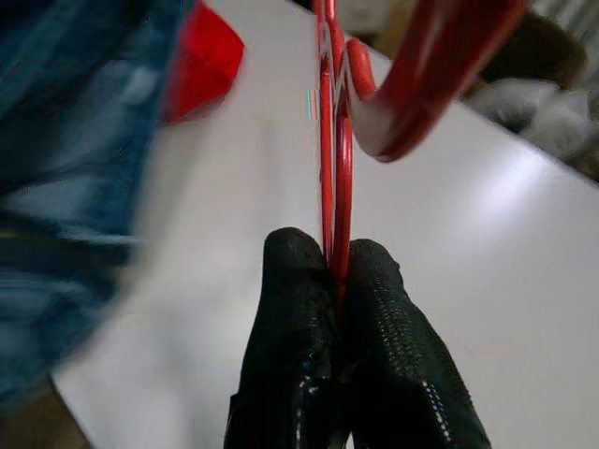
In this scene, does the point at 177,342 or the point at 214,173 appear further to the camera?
the point at 214,173

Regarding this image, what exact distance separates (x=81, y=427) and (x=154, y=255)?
98mm

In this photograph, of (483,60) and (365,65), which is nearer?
(483,60)

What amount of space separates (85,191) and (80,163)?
19 millimetres

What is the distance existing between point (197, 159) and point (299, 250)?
10.41 inches

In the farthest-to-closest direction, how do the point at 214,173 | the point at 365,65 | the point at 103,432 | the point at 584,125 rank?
the point at 584,125
the point at 214,173
the point at 103,432
the point at 365,65

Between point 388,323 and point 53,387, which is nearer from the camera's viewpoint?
point 388,323

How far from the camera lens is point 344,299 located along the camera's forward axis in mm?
75

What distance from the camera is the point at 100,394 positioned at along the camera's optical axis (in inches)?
7.32

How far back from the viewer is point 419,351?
0.06m

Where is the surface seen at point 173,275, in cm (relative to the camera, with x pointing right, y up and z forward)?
(-7.9, -3.4, 23.6)

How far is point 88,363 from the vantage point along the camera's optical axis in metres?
0.19

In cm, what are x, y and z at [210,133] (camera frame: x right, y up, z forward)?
(-8.4, 8.2, 35.4)

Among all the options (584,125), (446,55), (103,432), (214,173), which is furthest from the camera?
(584,125)

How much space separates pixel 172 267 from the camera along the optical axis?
240 mm

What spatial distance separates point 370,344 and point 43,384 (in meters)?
0.20

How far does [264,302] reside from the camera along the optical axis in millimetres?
70

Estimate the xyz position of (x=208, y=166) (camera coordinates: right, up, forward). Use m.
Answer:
(-0.078, 0.046, 0.320)

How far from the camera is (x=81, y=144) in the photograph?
0.761 ft

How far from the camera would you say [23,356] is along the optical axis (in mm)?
193

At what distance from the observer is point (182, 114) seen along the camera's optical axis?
365mm

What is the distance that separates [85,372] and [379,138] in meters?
0.20
